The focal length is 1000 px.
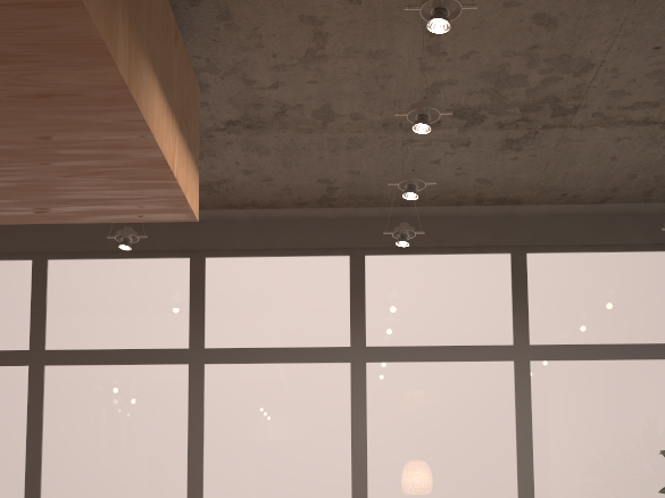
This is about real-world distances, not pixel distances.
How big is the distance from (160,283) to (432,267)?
5.68 feet

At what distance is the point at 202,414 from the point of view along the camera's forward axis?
619 cm

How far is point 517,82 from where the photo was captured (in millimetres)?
4777

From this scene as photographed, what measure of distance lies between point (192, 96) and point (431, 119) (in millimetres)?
954

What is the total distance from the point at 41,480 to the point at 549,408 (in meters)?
3.20

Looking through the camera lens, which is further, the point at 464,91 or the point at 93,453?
the point at 93,453

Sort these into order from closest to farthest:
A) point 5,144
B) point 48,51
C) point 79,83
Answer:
1. point 48,51
2. point 79,83
3. point 5,144

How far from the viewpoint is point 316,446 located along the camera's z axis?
612 centimetres

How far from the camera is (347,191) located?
245 inches

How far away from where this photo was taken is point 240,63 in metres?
4.56

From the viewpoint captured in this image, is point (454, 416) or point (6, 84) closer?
point (6, 84)

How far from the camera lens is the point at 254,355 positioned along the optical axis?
6.28 m

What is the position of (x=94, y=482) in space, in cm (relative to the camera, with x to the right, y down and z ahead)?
(-148, 144, 609)

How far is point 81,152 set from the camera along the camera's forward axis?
11.2ft

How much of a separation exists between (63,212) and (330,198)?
2.56 metres

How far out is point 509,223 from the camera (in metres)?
6.43

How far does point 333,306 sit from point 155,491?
161 centimetres

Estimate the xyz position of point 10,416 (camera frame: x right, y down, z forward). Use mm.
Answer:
(-2030, 1050, 6218)

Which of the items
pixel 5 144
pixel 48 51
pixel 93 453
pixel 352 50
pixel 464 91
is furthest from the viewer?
pixel 93 453

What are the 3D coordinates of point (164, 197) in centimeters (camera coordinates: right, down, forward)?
(-64, -19, 386)

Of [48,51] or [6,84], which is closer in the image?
[48,51]

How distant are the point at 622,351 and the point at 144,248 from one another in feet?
10.1

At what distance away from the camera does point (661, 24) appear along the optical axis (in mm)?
4269
